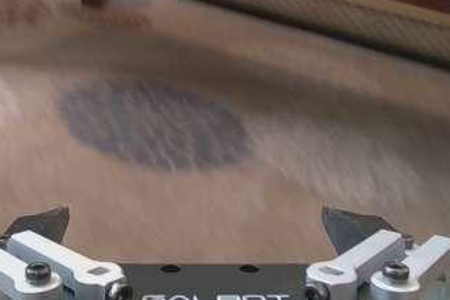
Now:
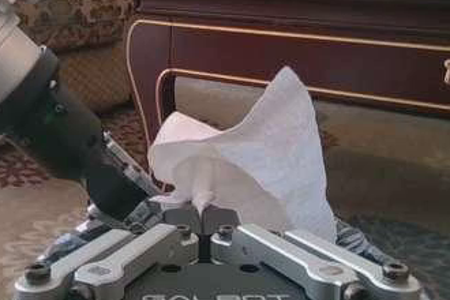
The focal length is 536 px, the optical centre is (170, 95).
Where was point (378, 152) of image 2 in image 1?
[188, 36]
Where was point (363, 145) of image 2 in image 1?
[176, 29]
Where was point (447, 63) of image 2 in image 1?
out of view
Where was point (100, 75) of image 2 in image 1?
out of view
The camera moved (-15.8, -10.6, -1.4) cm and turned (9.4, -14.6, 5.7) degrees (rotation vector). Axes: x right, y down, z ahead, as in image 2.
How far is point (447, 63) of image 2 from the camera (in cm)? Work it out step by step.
In image 1: out of view, so can't triangulate
Estimated depth ≈ 81.1 cm
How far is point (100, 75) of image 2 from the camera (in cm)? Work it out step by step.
In image 1: out of view, so can't triangulate
Estimated depth ≈ 172.6 cm
